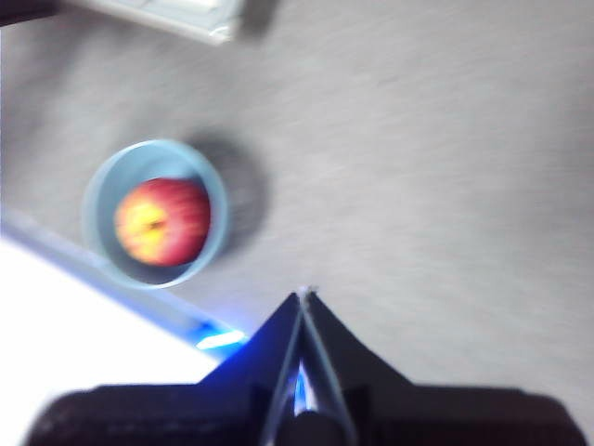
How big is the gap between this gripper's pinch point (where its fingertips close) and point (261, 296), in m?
0.24

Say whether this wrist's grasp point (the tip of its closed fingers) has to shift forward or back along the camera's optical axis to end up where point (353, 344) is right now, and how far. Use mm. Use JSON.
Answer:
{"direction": "back", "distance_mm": 38}

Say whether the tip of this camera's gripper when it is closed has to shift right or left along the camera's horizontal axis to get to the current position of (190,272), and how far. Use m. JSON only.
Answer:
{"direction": "left", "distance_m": 0.088}

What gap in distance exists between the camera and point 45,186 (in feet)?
1.44

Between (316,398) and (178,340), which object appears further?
(178,340)

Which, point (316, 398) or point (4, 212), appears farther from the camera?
point (4, 212)

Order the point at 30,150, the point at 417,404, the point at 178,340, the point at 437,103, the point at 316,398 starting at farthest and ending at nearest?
1. the point at 30,150
2. the point at 178,340
3. the point at 437,103
4. the point at 316,398
5. the point at 417,404

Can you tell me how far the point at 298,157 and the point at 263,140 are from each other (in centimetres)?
3.8

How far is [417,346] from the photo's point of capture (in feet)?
1.09

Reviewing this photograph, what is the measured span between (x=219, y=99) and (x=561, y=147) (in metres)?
0.29

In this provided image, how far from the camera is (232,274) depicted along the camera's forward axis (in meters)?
0.38

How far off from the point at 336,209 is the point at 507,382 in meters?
0.18

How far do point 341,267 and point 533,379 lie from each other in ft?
0.54

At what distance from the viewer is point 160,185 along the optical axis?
334 mm

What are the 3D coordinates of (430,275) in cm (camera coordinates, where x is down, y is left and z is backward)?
(4.3, -10.0, -33.4)

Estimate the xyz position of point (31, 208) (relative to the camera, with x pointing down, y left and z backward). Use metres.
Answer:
(-0.014, 0.288, -0.443)

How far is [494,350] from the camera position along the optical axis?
318 millimetres

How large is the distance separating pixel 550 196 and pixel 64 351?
46.6cm

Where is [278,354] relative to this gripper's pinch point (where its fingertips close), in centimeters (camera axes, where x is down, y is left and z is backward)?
(0.3, 0.5, 4.4)

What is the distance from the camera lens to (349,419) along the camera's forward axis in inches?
2.77

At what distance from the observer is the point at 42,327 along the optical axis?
1.425 feet

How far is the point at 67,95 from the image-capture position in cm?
43.9

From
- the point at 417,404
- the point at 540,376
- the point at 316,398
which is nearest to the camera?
the point at 417,404

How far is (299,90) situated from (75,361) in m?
0.34

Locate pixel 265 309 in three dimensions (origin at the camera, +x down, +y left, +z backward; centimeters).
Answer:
(7.8, 3.4, -36.7)

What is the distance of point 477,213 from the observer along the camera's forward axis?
328 mm

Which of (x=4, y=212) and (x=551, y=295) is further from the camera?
(x=4, y=212)
